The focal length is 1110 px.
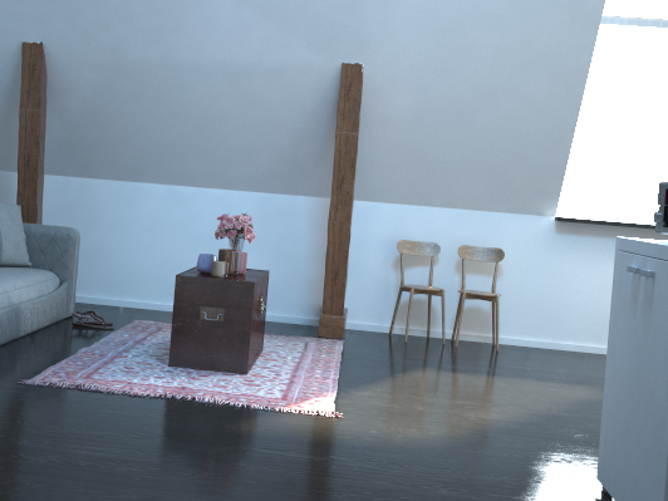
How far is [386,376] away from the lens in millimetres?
6331

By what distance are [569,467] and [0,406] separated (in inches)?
90.4

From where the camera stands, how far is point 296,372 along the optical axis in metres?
6.12

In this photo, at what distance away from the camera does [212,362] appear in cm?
591

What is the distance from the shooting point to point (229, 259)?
6.22m

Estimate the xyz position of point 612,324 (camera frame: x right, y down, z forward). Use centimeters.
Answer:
(99, 26, 416)

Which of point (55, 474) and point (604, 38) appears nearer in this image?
point (55, 474)

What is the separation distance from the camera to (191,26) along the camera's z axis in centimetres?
733

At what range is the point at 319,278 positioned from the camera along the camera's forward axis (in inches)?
327

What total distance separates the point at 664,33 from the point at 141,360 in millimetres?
10075

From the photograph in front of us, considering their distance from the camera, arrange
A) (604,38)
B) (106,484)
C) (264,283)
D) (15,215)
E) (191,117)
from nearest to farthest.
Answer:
(106,484), (264,283), (15,215), (191,117), (604,38)

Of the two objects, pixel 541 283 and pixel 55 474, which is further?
pixel 541 283

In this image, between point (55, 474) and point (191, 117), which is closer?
point (55, 474)

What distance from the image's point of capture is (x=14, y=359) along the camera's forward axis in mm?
5652

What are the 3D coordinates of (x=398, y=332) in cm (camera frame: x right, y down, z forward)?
(47, 59, 832)

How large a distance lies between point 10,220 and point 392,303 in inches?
113

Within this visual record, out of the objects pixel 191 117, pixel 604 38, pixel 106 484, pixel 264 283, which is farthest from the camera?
pixel 604 38

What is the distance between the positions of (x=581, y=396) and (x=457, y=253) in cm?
216

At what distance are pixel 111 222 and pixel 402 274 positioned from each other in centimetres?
221

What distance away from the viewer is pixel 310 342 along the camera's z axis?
7.32 metres

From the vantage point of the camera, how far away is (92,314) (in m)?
7.08

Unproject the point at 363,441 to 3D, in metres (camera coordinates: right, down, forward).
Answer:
(0.11, 0.77, 4.61)

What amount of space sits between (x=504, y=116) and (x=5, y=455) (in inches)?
188
